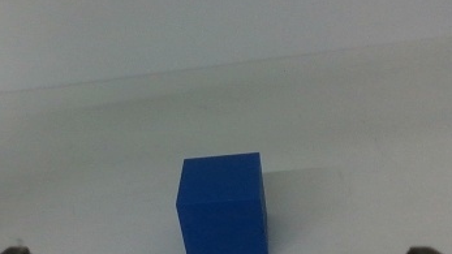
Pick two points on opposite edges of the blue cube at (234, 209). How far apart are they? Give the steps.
True size: about 4.9 cm
Opposite edges: (179, 214), (265, 207)
Apparent size = sqrt((265 - 179)^2 + (214 - 207)^2) = 86 px
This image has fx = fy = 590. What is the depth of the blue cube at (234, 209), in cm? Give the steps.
Distance from the camera = focal length * true size / apparent size = 590 * 4.9 / 86 = 33.6 cm
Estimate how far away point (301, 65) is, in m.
0.612
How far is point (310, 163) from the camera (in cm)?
45.4
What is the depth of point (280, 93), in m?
0.564
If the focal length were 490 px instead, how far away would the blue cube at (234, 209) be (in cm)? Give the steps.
Distance from the camera = focal length * true size / apparent size = 490 * 4.9 / 86 = 27.9 cm
